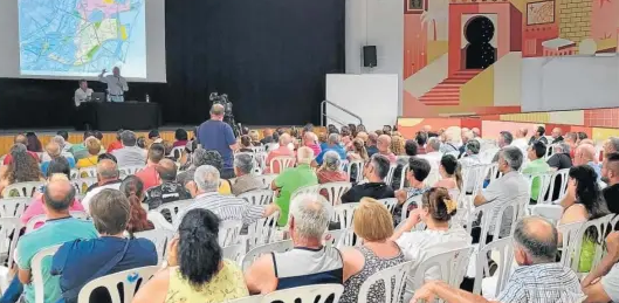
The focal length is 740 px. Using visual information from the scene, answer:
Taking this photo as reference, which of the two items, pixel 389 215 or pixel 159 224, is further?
pixel 159 224

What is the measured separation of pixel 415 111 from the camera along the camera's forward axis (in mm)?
19045

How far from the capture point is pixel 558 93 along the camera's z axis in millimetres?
18712

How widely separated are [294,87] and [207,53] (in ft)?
7.05

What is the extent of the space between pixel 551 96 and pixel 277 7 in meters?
7.45

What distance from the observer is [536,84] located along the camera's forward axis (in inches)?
744

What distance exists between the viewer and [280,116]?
17174 millimetres

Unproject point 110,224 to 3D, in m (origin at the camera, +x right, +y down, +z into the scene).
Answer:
(-0.83, 0.30, 3.09)

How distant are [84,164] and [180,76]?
8.78 m

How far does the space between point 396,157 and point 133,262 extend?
5.27 metres

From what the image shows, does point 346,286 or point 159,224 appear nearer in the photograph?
point 346,286

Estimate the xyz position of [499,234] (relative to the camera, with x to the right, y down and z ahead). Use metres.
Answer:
(1.40, 0.61, 5.41)

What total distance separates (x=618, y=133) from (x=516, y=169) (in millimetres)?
8195

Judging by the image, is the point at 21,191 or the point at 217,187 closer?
the point at 217,187

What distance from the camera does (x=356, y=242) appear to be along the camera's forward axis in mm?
4476

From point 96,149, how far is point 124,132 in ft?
2.85

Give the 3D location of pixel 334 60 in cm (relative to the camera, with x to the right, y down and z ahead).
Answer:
(59, -217, 1755)

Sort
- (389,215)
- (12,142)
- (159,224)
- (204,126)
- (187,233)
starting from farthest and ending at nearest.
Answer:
1. (12,142)
2. (204,126)
3. (159,224)
4. (389,215)
5. (187,233)

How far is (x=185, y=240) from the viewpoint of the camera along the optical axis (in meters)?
2.65

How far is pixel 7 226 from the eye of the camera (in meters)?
4.22

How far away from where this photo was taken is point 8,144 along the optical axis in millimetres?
11547

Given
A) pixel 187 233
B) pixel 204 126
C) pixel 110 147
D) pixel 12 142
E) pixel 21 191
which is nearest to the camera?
pixel 187 233

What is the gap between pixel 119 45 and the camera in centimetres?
1410
